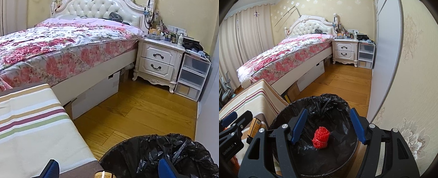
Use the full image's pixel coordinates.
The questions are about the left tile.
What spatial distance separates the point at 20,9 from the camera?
2.407 m

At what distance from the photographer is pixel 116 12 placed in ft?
6.593

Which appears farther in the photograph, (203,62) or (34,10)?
(34,10)

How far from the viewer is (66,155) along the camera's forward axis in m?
0.175

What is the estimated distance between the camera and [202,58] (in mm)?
1443

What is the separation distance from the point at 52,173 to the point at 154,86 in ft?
6.033

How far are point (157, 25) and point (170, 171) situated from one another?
2.049 meters

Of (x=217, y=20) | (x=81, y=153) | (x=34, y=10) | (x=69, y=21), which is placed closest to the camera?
(x=81, y=153)

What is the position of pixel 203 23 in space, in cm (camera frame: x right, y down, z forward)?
(117.3, -91.9, 158.6)

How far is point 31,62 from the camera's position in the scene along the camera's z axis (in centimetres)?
63.5

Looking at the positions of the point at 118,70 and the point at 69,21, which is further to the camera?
the point at 69,21

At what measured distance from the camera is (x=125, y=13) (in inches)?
77.41

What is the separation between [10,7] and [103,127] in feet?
9.386

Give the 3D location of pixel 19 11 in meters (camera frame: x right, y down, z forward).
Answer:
(-1.735, -1.650, 2.406)

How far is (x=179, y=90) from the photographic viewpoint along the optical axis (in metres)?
1.696

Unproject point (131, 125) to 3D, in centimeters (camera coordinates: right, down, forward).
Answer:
(17.8, 28.3, 118.1)

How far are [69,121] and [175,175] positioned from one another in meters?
0.190

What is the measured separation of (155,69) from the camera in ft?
5.593

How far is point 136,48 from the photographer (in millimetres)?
1728

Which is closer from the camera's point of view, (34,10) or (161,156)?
(161,156)

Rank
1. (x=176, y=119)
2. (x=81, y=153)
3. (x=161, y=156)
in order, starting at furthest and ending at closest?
1. (x=176, y=119)
2. (x=161, y=156)
3. (x=81, y=153)

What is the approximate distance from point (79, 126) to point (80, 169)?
99.7 cm

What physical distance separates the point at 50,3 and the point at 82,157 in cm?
322.9
